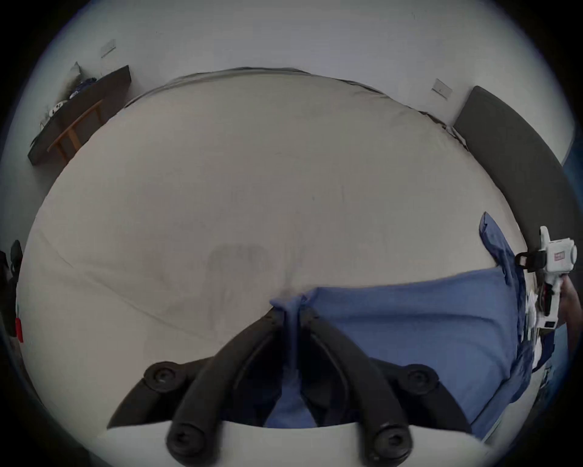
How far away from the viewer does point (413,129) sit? 414 mm.
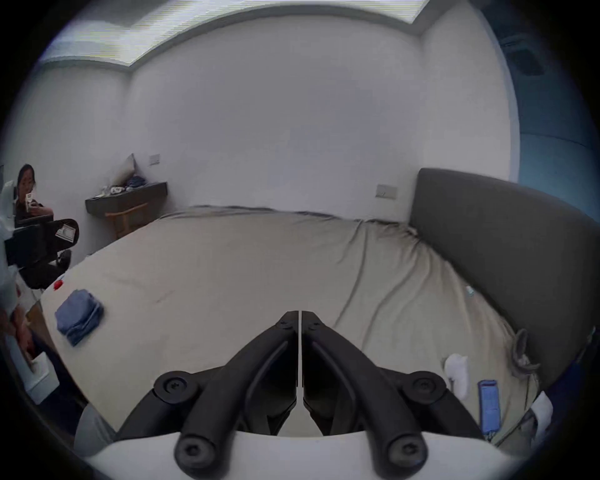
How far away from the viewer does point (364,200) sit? 1328 mm.
